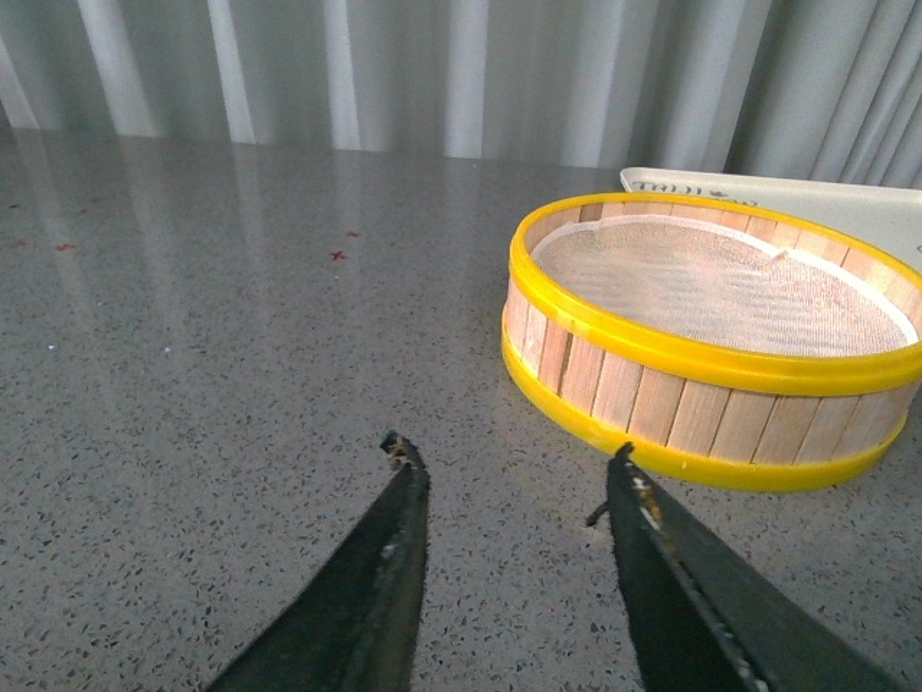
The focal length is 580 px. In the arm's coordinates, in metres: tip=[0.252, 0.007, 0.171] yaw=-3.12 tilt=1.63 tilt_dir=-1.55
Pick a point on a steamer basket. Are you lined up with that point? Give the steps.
Steamer basket: at (712, 414)
Where the gripper would land if lowered vertically: below the image
Offset right in the image ≈ 0.097 m
Offset up in the image ≈ 0.120 m
Image right, in the arm's axes = (cos(yaw), sin(yaw)) = (cos(-3.12), sin(-3.12)) = (-1.000, -0.022)
Image up, in the arm's axes = (-sin(yaw), cos(yaw)) = (0.022, -1.000)
Move = offset right × image right + offset up × image up = 0.097 × (-1.000, -0.022) + 0.120 × (0.022, -1.000) = (-0.094, -0.122) m
New position = tip + move = (0.252, 0.007) + (-0.094, -0.122) = (0.158, -0.115) m
Length of the move = √((-0.094)² + (-0.122)²) = 0.154 m
Lined up (within 0.02 m)? 0.154 ≥ 0.02, so no
